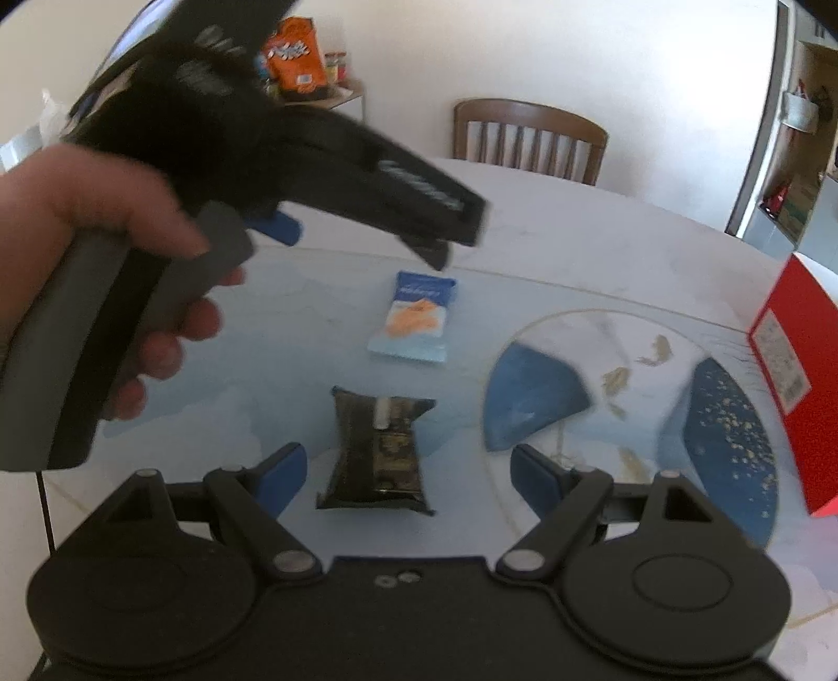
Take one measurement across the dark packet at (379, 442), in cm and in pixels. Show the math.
Physical size ≈ 5.5 cm
Edges: (375, 508), (382, 397)
Size in pixels = √((382 − 375)² + (508 − 397)²) = 111 px
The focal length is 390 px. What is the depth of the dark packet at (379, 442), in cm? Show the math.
Distance from the camera = focal length × physical size ÷ size in pixels = 390 × 5.5 ÷ 111 = 19.3 cm
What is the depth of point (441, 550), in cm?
17.4
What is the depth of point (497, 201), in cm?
44.2
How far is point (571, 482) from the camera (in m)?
0.094
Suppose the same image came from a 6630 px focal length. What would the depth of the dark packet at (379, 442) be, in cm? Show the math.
Distance from the camera = focal length × physical size ÷ size in pixels = 6630 × 5.5 ÷ 111 = 328.5 cm
